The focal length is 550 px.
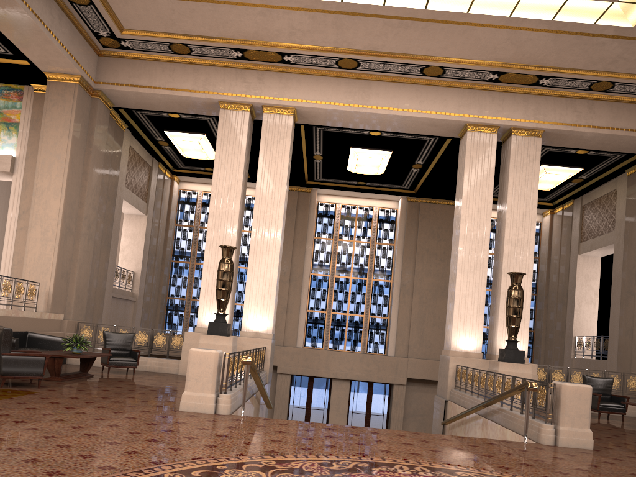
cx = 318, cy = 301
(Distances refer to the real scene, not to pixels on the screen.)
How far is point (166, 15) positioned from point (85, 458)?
9.88 m

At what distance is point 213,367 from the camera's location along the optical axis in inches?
279

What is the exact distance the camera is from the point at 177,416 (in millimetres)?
6591

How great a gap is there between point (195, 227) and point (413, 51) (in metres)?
10.9

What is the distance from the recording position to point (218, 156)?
12.7 m

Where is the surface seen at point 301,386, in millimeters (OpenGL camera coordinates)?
(-576, -2965, -19154)

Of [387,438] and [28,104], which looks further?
[28,104]

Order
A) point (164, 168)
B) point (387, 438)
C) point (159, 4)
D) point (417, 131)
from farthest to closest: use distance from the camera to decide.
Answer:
point (164, 168)
point (417, 131)
point (159, 4)
point (387, 438)

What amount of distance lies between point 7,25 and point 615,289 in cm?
1542

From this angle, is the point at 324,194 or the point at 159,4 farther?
the point at 324,194

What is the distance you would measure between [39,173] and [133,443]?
30.3 ft

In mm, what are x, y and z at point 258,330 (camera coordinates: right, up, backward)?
(-1359, -653, -12409)

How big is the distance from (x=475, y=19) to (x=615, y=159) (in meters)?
6.67

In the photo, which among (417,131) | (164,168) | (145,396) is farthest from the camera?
(164,168)

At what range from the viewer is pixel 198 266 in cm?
1991

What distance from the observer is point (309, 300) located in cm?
1983

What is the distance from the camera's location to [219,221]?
12.6 meters

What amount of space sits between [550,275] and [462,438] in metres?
14.0

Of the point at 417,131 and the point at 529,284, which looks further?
the point at 417,131

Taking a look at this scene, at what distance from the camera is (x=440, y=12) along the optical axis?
1018cm

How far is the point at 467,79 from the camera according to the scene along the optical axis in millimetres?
12426

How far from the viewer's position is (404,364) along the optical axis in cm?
1869

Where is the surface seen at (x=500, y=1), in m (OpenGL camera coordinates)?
(3.24, 5.31, -9.69)
